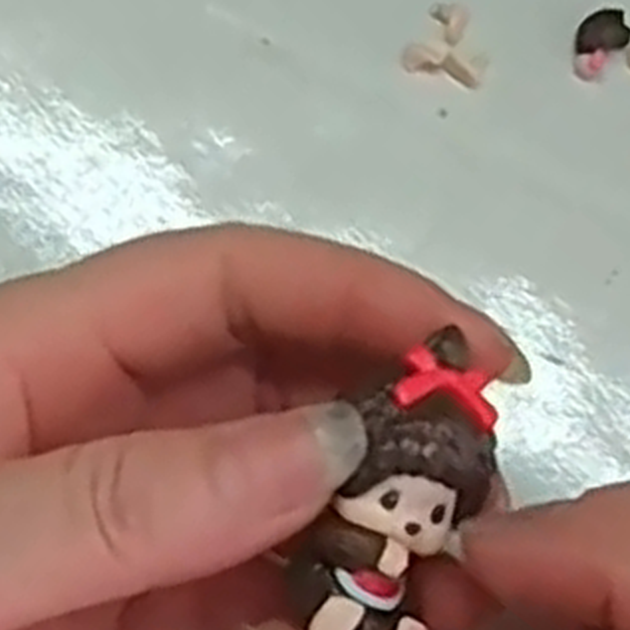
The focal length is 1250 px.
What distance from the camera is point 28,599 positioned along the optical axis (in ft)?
0.53

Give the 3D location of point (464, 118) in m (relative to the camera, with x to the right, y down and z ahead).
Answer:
(0.030, -0.039, 0.249)

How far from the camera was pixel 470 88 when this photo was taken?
0.25m

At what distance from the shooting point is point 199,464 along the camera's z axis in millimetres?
171

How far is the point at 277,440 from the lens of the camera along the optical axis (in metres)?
0.17

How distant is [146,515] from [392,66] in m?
0.12

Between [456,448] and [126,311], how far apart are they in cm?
5.2

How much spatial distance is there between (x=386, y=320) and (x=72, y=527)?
0.05m

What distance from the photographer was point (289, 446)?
171mm

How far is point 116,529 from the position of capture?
16.5cm

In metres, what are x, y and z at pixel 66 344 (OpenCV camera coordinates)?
(-0.036, 0.004, 0.182)

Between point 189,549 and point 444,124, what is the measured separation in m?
0.12

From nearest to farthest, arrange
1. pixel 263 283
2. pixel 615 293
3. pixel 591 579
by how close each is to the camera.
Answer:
pixel 591 579
pixel 263 283
pixel 615 293

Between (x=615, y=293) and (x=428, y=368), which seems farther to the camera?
(x=615, y=293)

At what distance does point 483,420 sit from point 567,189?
8.3 cm

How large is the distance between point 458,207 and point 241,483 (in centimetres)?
9.4

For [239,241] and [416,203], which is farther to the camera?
[416,203]

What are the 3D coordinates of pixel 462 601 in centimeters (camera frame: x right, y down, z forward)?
(2.2, 4.2, 18.6)

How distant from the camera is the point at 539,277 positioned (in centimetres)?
24.1

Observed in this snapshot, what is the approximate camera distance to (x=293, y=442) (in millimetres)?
171

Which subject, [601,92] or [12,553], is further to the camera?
[601,92]

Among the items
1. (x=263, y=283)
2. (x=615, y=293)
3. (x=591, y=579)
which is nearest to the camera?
(x=591, y=579)

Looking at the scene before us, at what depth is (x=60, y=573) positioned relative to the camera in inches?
6.39
